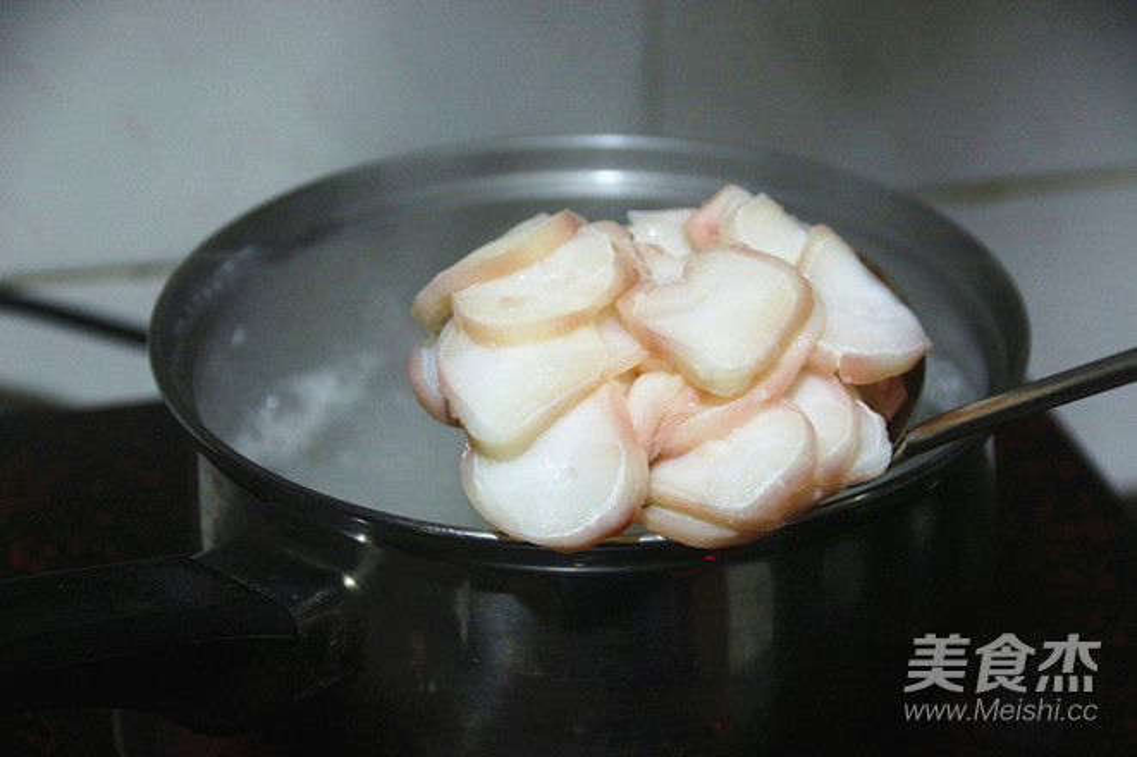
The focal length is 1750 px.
Q: Where along the depth axis is the pile of sliced food, counting from the camera? In centimetres, please.
A: Approximately 41.1 cm.
Q: How far off is the white seafood slice at <721, 315> from whoever took this picture? In centimetres, please.
A: Approximately 40.6 cm.
Q: How far does the pink-edged slice at <566, 477> lie from the point of view of this shot? In centimetres, please.
A: Approximately 39.0 cm.
Q: Report the point-to-point distance between the pink-edged slice at <566, 477> and the pile of sliced food at <661, 370>. In centimetres, please.
A: Approximately 3.9 cm.
Q: Please report the distance between the lens and the pot rim. In centimetres, please.
A: Approximately 38.1 cm.
Q: In terms of depth, which comes first from the camera: point <819, 209> or point <0, 651>?
A: Point <0, 651>.
Q: Find the depth of point <568, 413>. In centimetres, please.
A: Approximately 40.2 cm.
